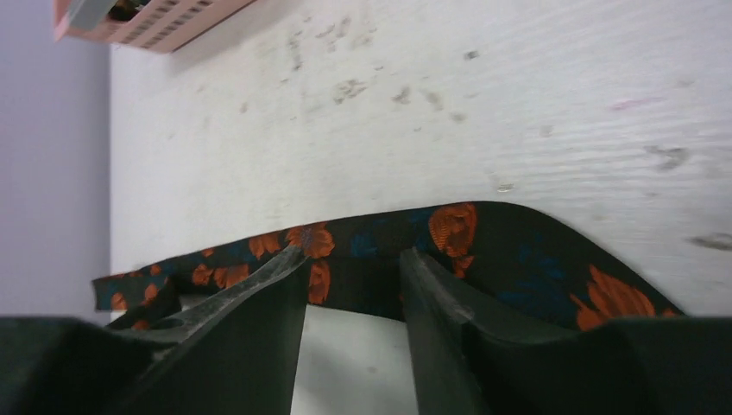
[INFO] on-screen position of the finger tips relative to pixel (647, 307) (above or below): above
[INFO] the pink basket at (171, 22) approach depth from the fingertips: 0.193 metres
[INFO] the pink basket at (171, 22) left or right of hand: left
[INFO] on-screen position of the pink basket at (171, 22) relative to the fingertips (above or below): above
